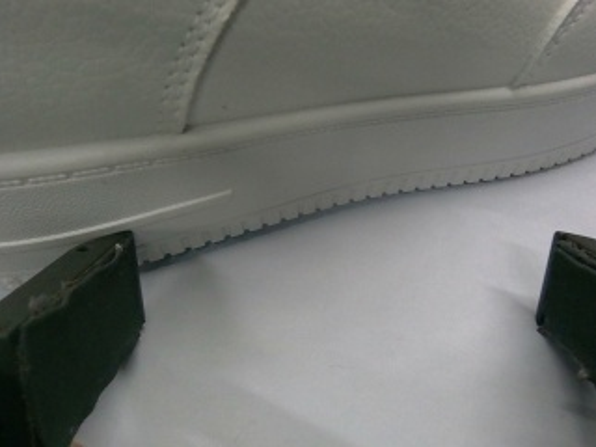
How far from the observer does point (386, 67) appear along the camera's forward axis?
0.079 meters

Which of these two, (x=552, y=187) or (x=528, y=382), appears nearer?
(x=528, y=382)

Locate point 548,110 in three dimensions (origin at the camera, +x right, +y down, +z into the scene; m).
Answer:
(0.066, -0.030, 0.105)

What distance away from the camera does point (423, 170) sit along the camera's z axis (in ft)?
0.359

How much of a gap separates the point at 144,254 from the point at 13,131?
0.035m

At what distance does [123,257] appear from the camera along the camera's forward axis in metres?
0.075

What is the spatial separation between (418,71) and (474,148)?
36 mm

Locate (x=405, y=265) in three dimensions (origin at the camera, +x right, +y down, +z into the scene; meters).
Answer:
(0.029, 0.011, 0.108)

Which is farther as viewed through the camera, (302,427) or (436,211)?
(436,211)

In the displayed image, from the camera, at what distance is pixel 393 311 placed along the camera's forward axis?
9.9cm

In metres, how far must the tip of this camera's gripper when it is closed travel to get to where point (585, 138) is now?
0.083

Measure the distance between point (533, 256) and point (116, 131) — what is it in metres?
0.106

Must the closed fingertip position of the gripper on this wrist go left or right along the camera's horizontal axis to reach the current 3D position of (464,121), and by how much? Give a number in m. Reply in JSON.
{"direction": "right", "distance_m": 0.031}

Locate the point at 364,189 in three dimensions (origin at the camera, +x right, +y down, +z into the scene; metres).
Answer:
(0.018, -0.009, 0.109)

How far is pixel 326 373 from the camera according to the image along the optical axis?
90 mm

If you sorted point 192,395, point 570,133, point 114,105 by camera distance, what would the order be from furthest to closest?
point 570,133, point 192,395, point 114,105

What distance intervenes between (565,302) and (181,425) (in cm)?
8.0

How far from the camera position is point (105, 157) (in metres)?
0.074

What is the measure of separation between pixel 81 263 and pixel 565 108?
120 millimetres

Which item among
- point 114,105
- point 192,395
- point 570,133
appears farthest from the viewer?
point 570,133

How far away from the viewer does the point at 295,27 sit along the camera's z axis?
0.067 metres

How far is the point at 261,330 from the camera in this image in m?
0.097

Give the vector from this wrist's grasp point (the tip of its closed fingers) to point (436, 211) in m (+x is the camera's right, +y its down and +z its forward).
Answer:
(0.031, -0.010, 0.006)

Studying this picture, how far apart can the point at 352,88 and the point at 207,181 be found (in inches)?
1.41

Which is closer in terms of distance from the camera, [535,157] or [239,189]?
[239,189]

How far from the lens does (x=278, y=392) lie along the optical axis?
8.8 centimetres

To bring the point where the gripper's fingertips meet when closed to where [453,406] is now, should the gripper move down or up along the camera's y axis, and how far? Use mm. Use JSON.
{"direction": "down", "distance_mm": 33}
